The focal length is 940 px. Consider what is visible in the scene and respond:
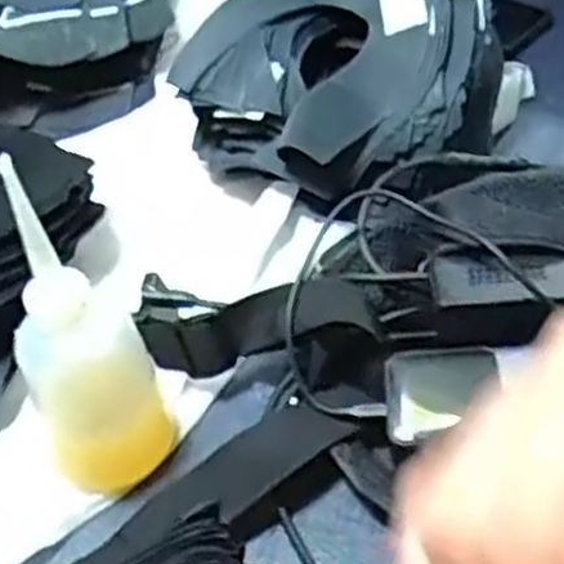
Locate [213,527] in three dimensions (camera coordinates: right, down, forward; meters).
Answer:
(-0.029, 0.105, 0.422)

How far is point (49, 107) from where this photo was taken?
747 millimetres

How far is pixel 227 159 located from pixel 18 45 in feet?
0.636

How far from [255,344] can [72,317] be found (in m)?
0.111

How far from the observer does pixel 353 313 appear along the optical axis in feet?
1.622

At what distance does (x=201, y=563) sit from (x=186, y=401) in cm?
14.4

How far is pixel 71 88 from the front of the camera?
74.9 cm

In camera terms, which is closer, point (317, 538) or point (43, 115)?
point (317, 538)

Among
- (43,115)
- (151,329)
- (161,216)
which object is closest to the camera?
(151,329)

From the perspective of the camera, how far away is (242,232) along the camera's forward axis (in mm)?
648

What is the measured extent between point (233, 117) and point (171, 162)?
9.5cm

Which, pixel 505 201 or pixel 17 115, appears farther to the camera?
pixel 17 115

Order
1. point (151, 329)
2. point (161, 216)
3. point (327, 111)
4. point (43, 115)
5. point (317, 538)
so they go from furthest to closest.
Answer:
1. point (43, 115)
2. point (161, 216)
3. point (327, 111)
4. point (151, 329)
5. point (317, 538)

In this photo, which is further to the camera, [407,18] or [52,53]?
[52,53]

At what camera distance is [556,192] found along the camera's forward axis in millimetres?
528

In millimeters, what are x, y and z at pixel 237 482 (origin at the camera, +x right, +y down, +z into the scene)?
(-21, 99, 484)

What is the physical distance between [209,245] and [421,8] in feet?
0.717

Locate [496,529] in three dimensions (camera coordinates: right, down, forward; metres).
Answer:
(0.035, 0.040, 0.155)

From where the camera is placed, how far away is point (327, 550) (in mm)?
474

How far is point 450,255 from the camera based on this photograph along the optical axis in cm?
49.5

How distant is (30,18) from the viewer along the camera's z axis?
715mm

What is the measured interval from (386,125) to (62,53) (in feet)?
0.884

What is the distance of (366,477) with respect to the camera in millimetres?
481
